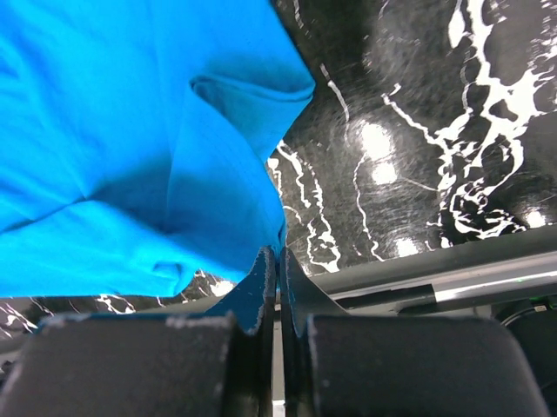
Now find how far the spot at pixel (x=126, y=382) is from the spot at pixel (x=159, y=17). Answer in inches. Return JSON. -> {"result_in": 7.8}
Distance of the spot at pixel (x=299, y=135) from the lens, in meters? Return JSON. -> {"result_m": 0.215}
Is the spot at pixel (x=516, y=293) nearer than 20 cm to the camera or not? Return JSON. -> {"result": false}
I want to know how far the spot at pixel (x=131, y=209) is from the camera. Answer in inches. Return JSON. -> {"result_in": 9.6}
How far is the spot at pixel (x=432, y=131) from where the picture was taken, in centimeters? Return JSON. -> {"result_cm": 20.3}
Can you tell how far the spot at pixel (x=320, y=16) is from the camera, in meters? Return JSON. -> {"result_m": 0.178}
